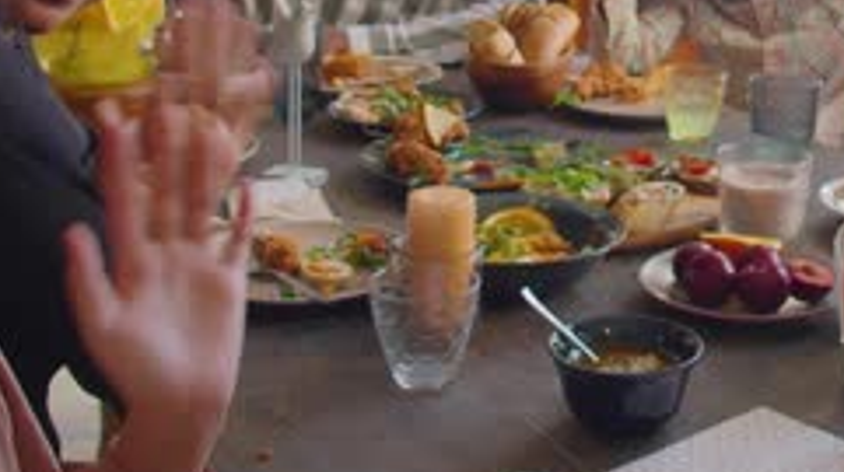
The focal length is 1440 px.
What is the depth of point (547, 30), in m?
2.49
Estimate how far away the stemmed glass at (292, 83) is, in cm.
207.8
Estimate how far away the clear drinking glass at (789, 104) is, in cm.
213.3
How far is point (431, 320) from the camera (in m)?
1.30
